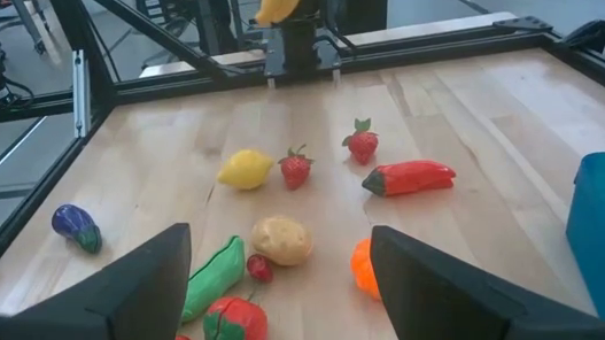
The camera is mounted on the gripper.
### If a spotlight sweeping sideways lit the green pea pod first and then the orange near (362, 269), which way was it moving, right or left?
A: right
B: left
A

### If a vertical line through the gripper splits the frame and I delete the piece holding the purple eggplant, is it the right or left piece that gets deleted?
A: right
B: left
B

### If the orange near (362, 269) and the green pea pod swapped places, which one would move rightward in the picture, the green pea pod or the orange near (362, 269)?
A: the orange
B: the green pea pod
B

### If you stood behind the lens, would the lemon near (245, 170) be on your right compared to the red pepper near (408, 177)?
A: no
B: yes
A

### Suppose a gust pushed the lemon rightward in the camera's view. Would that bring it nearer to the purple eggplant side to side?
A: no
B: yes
A

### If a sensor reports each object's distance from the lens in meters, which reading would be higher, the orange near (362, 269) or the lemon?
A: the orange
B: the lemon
B

